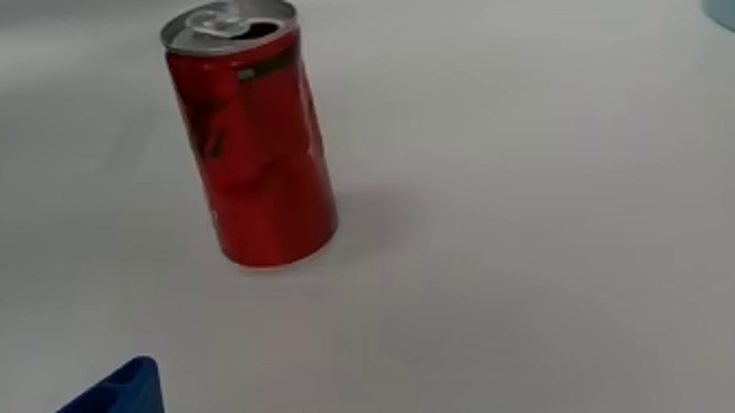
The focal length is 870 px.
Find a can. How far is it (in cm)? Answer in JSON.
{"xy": [244, 102], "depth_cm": 31.7}
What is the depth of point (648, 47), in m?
0.523
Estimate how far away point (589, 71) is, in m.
0.499
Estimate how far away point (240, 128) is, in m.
0.322
